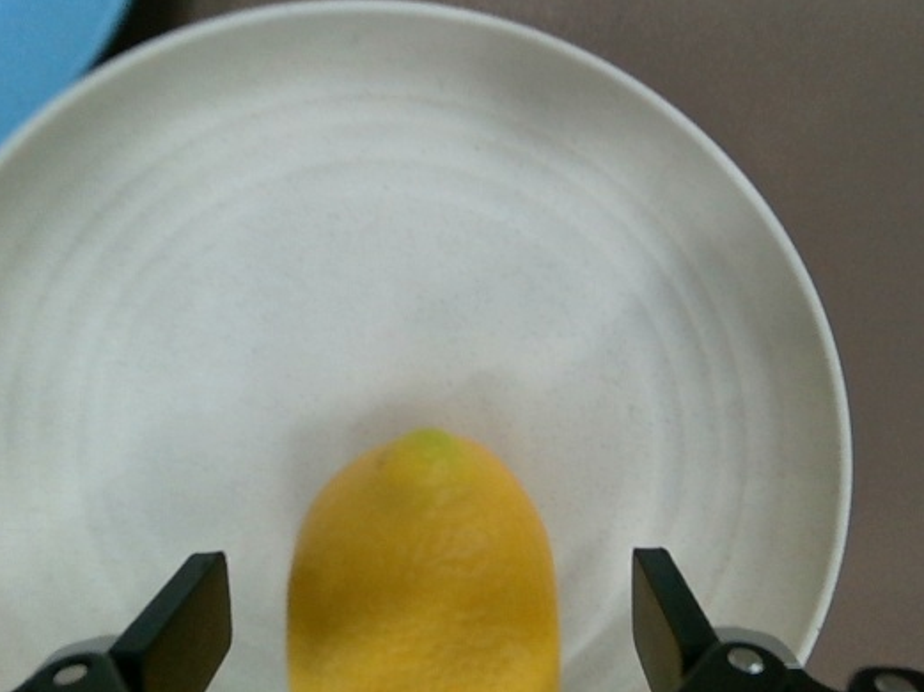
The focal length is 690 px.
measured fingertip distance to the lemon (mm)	37
